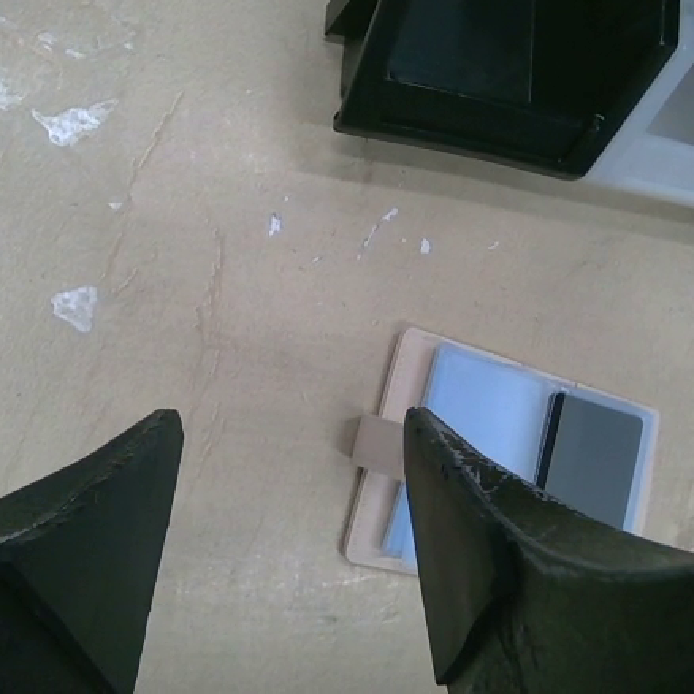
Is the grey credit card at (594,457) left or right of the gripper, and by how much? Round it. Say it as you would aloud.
Fourteen centimetres to the right.
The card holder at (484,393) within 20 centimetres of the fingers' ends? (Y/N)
Y.
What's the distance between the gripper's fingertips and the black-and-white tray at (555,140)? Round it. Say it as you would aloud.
Nineteen centimetres.
